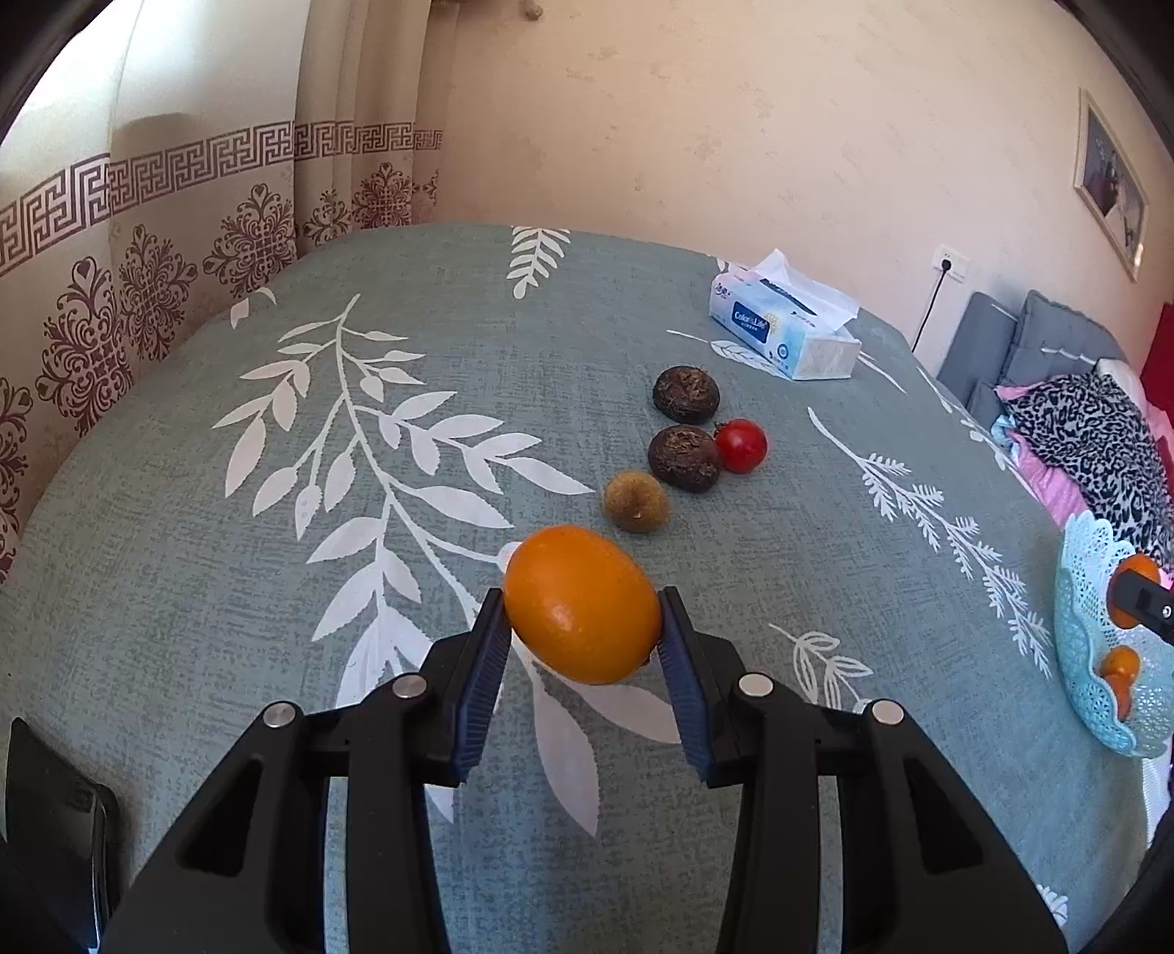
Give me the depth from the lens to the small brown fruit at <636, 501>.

18.6 cm

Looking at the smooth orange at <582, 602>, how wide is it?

4.3 cm

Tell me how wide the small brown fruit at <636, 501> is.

3.0 cm

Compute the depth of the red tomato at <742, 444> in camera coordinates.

22.9 cm

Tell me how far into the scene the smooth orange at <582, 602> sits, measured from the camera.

10.1 cm

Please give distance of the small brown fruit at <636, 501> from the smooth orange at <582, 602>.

9.0 cm

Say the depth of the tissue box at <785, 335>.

32.5 cm

